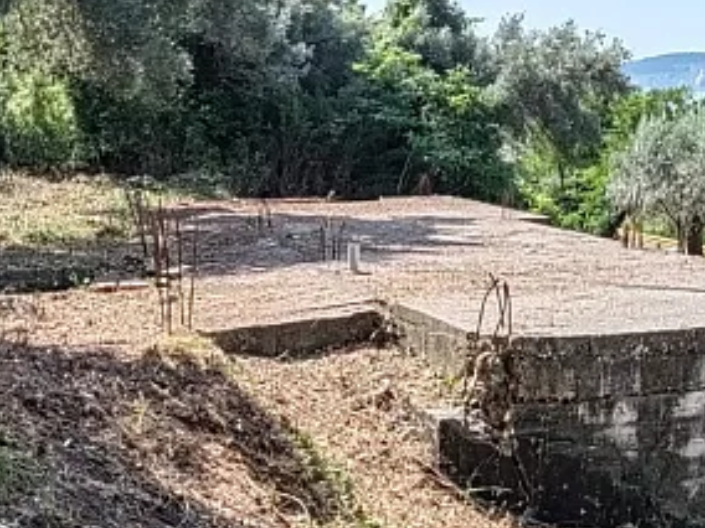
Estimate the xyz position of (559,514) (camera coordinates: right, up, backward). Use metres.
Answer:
(0.86, -1.04, -4.44)

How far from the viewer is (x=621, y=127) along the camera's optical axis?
2852 centimetres

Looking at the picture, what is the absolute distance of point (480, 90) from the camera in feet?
61.8

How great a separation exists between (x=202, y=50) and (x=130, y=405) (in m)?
13.9

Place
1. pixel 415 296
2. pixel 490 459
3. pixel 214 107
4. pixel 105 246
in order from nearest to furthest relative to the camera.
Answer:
pixel 490 459 < pixel 415 296 < pixel 105 246 < pixel 214 107

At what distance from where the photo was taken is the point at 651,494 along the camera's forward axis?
4603 millimetres

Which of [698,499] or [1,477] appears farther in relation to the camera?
[698,499]

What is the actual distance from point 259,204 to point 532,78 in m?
10.4

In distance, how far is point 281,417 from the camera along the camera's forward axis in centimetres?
412

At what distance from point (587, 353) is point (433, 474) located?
0.82m

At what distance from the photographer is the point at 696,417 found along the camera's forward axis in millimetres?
4684

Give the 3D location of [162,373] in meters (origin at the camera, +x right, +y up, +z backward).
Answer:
(-0.72, -0.41, -3.94)

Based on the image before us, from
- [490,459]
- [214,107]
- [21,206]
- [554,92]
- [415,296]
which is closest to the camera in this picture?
[490,459]

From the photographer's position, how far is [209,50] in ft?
54.6

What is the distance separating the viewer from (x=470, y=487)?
431 cm

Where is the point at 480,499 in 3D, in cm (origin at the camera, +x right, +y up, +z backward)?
(51, -95, -430)

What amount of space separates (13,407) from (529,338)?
7.30ft

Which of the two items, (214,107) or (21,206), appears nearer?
(21,206)

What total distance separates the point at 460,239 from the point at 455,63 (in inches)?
498

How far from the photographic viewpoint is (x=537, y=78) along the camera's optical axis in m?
20.7

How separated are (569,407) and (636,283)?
1.74 meters

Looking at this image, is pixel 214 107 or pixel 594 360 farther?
pixel 214 107

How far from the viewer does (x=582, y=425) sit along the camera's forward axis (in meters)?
4.48
